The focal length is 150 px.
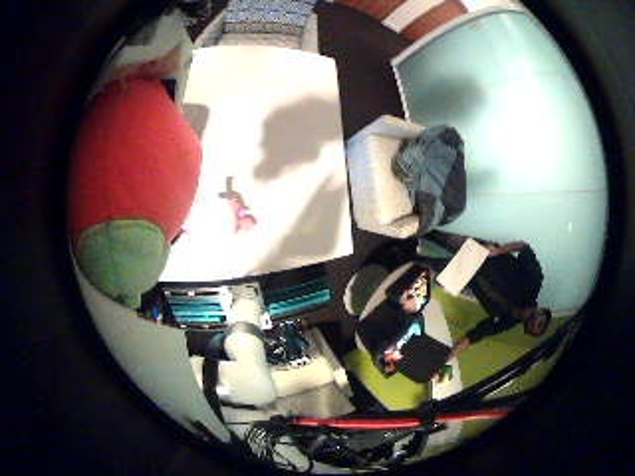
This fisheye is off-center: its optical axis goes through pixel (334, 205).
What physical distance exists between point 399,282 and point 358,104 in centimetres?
182.6

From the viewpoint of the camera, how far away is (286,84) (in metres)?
0.405

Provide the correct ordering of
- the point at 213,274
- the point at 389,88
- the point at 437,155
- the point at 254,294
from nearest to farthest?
the point at 213,274, the point at 254,294, the point at 437,155, the point at 389,88

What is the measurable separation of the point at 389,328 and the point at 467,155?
6.087 feet

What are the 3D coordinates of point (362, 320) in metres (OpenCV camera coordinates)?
(0.181, 0.812, 0.837)

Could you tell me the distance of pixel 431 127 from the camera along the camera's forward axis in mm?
1036

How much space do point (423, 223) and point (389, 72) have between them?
98.25 inches

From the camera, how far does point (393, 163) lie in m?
1.026

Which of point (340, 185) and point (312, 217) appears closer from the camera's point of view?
point (312, 217)

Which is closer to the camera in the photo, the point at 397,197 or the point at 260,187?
the point at 260,187

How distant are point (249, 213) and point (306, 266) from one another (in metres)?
0.260

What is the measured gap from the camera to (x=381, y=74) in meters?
1.768

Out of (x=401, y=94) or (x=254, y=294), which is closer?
(x=254, y=294)

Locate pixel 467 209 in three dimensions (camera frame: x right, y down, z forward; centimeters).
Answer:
(155.0, 8.9, 137.9)

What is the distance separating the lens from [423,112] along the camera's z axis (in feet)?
5.580

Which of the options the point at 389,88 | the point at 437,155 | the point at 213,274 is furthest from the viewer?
the point at 389,88

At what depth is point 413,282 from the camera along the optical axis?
896mm

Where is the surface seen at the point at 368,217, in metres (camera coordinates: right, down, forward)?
(0.249, 0.118, 1.120)

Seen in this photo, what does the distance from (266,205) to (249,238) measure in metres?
0.104

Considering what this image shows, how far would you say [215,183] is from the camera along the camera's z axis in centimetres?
32.1

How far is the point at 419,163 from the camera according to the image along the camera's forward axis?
1003mm

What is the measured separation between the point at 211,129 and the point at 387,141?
1.066 m

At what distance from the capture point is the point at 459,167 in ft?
3.084
